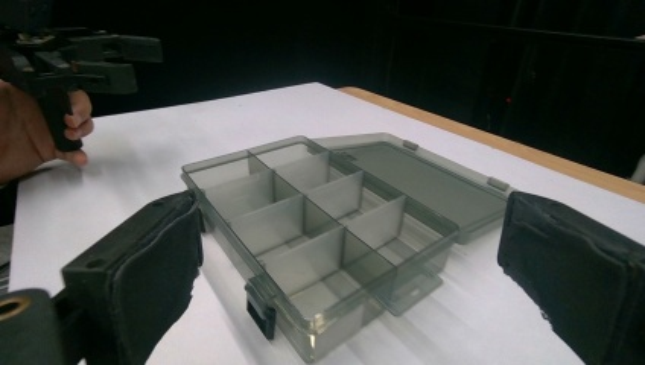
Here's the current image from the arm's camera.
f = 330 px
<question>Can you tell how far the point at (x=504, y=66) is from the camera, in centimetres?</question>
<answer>Looks like 137.2 cm.</answer>
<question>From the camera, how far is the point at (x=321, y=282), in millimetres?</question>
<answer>Roughly 234 mm from the viewpoint.</answer>
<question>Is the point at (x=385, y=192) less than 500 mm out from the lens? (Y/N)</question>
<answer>Y</answer>
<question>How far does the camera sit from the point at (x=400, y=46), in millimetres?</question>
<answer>It's about 1458 mm away.</answer>
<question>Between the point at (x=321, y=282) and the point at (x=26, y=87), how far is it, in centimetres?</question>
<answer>Somewhere around 26.5 cm.</answer>
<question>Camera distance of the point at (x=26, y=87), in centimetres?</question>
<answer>24.8 cm, roughly.</answer>
